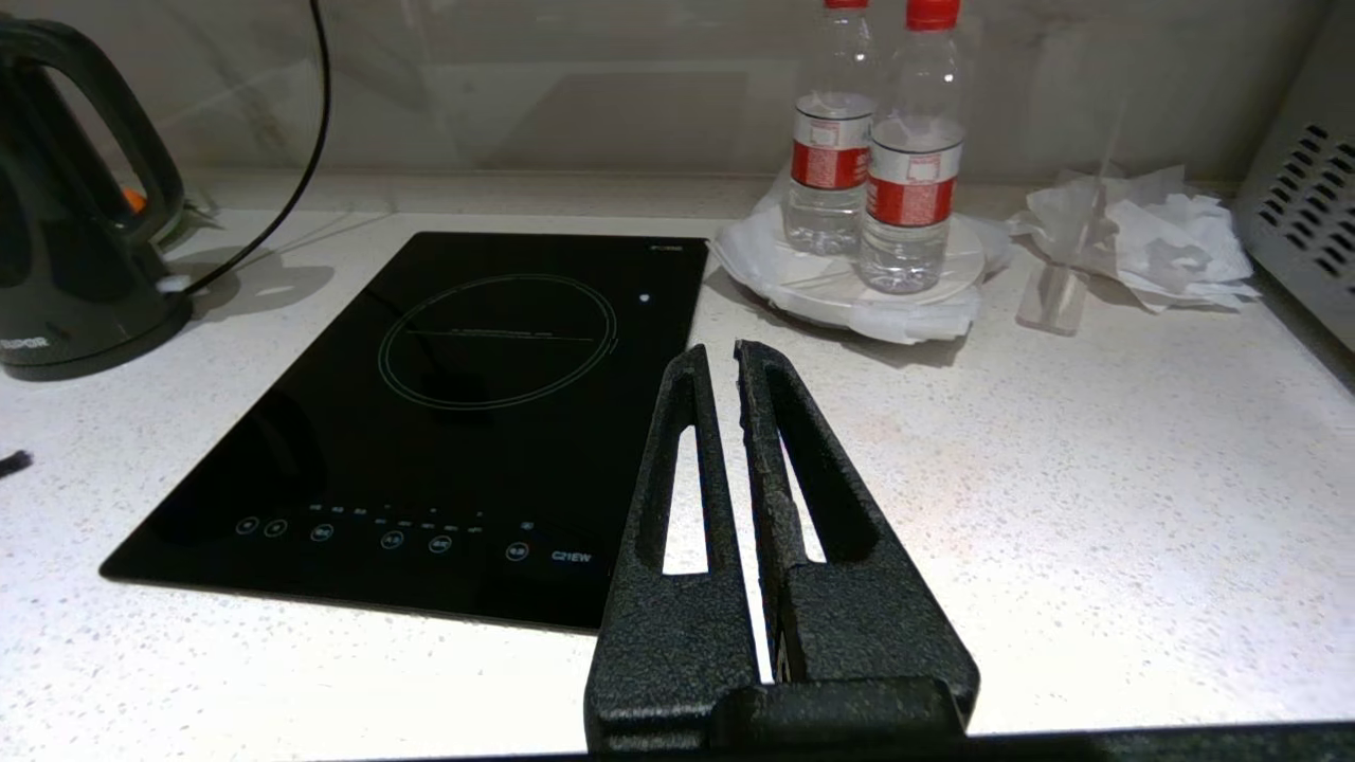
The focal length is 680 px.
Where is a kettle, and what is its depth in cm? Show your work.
Location: (53, 211)
Edges: (97, 47), (97, 370)
Span in pixels = 370 - 47 = 323 px
Real span ~ 24.6 cm
Distance = focal length * real span / span in pixels = 680 * 24.6 / 323 = 51.8 cm
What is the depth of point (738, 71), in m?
0.632
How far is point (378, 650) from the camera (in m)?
0.351
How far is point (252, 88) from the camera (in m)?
0.712
